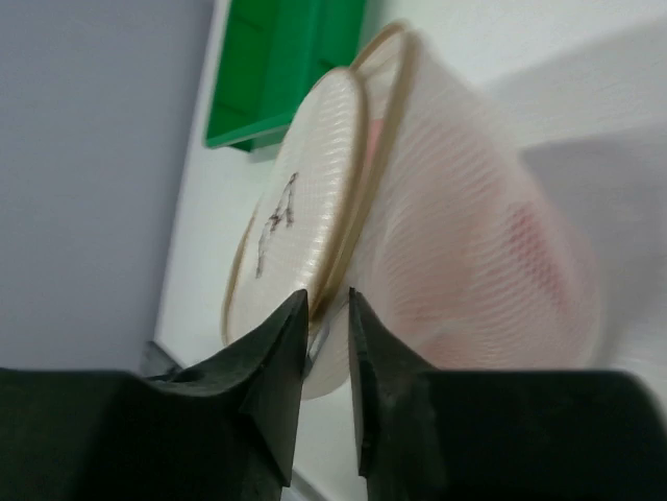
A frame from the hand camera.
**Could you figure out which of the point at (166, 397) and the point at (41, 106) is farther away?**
point at (41, 106)

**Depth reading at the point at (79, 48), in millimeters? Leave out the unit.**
723

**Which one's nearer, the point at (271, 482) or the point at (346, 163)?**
point at (271, 482)

